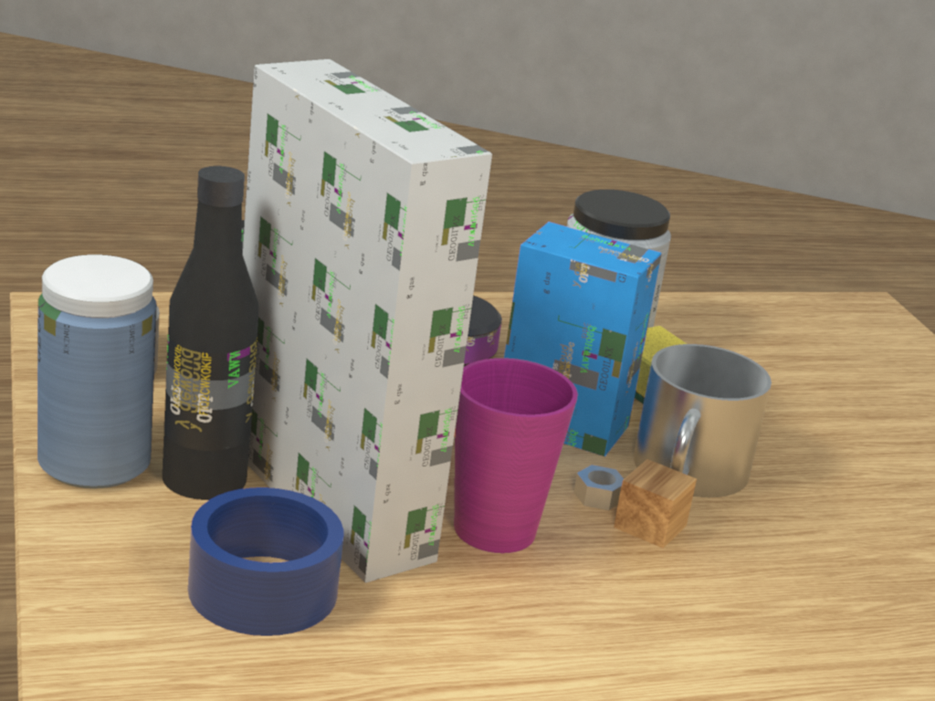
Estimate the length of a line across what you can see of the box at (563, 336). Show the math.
Real size ≈ 10.6 cm
Endpoints: (509, 326), (642, 351)
Size in the image = √((642 - 509)² + (351 - 326)²) = 135 px
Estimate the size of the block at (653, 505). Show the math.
Real size ≈ 5.5 cm
Endpoints: (640, 538), (668, 468)
Size in the image = √((668 - 640)² + (538 - 468)²) = 75 px
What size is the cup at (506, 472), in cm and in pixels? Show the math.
Real size ≈ 13.3 cm
Endpoints: (495, 552), (523, 361)
Size in the image = √((523 - 495)² + (552 - 361)²) = 193 px
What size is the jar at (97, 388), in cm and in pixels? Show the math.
Real size ≈ 16.0 cm
Endpoints: (97, 256), (97, 487)
Size in the image = 487 - 256 = 231 px
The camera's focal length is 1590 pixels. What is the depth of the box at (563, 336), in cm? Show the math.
Distance = focal length × real size / size in the image = 1590 × 10.6 / 135 = 124.8 cm
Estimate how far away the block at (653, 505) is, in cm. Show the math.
Distance = focal length × real size / size in the image = 1590 × 5.5 / 75 = 116.6 cm
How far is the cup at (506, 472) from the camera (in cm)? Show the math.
Distance = focal length × real size / size in the image = 1590 × 13.3 / 193 = 109.6 cm
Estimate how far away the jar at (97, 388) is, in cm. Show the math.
Distance = focal length × real size / size in the image = 1590 × 16.0 / 231 = 110.1 cm
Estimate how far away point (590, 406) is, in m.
1.22
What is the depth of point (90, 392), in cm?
106.2
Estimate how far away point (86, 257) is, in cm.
109.0
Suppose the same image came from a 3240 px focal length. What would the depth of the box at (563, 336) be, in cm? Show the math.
Distance = focal length × real size / size in the image = 3240 × 10.6 / 135 = 254.4 cm
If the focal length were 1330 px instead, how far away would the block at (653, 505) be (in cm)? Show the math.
Distance = focal length × real size / size in the image = 1330 × 5.5 / 75 = 97.5 cm
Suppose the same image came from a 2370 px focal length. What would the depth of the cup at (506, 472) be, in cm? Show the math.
Distance = focal length × real size / size in the image = 2370 × 13.3 / 193 = 163.3 cm
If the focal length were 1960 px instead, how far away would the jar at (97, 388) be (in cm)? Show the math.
Distance = focal length × real size / size in the image = 1960 × 16.0 / 231 = 135.8 cm
